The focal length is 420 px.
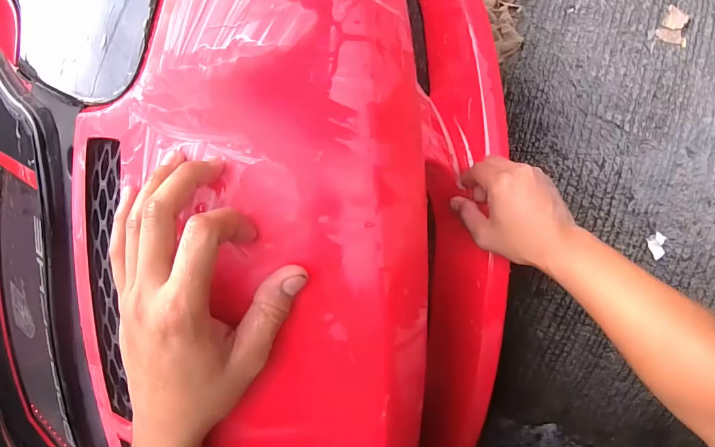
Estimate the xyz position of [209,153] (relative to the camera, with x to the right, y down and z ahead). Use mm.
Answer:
(-95, -44, 254)

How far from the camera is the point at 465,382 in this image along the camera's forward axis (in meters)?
0.48

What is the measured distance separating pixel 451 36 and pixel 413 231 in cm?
28.7

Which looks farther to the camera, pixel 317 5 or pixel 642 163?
pixel 642 163

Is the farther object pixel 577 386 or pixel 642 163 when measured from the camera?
pixel 577 386

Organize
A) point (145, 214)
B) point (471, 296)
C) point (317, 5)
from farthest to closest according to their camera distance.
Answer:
point (471, 296)
point (317, 5)
point (145, 214)

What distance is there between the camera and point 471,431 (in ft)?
1.59

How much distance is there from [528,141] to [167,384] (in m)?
0.62

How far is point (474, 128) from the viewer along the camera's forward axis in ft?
1.50

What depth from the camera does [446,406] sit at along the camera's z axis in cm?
48.4

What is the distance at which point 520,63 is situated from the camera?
637 mm

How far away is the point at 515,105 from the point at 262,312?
0.57 metres

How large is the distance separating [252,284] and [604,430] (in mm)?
639

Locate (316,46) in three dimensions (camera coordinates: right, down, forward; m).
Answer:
(-0.030, -0.114, 0.258)

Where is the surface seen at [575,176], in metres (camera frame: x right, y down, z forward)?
(0.334, -0.076, 0.586)

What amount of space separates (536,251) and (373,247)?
178mm

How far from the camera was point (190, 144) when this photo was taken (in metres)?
0.25

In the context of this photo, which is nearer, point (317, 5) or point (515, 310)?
point (317, 5)

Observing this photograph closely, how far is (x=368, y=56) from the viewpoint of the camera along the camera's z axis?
10.41 inches

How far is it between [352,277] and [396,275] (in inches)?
1.29

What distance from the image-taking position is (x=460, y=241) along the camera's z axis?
473mm

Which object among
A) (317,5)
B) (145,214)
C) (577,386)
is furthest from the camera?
(577,386)

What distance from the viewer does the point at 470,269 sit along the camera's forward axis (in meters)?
0.47
